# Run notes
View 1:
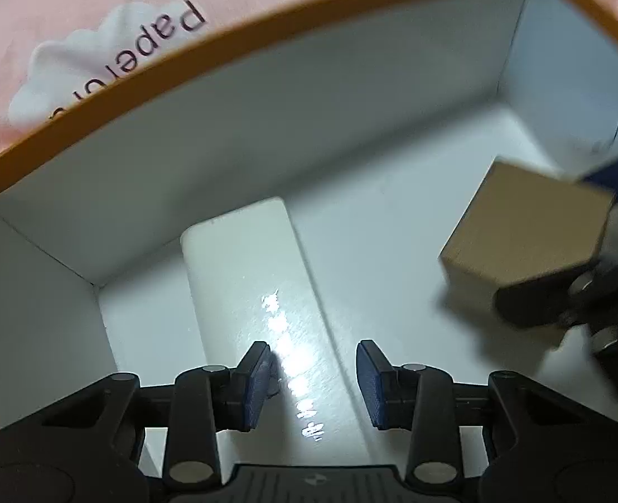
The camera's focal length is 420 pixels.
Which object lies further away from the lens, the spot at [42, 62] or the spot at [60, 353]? Looks like the spot at [42, 62].
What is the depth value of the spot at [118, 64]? About 264 millimeters.
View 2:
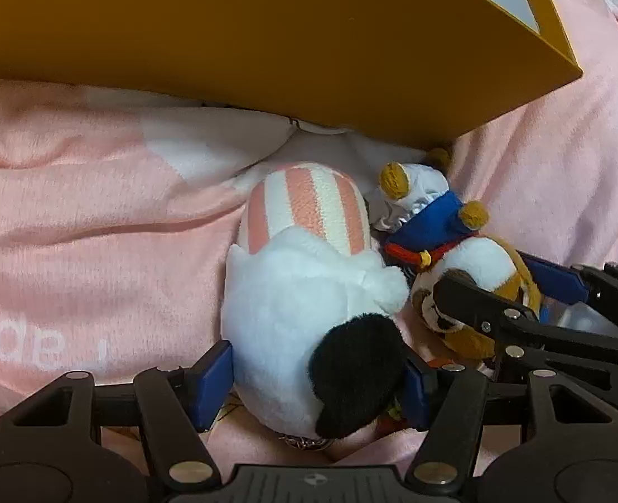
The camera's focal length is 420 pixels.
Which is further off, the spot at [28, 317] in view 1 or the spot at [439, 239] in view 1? The spot at [439, 239] in view 1 is the farther one.
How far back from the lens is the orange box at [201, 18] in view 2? Roughly 135 millimeters from the viewpoint.
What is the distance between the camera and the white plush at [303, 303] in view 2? I'd estimate 134 millimeters.
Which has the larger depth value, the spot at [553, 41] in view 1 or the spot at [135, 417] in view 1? The farther one is the spot at [553, 41] in view 1.
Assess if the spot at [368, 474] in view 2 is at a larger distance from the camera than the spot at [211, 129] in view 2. No.
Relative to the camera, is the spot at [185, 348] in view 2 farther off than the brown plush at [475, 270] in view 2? No.
